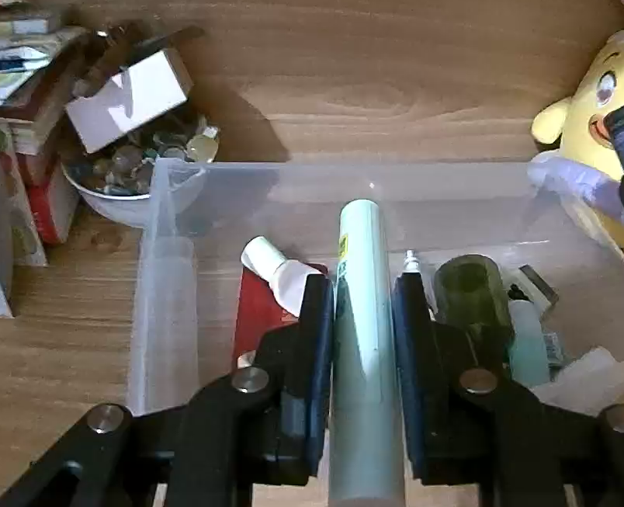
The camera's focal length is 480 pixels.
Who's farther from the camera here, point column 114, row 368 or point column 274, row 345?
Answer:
point column 114, row 368
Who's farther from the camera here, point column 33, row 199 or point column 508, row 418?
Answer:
point column 33, row 199
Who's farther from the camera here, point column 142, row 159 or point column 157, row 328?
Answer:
point column 142, row 159
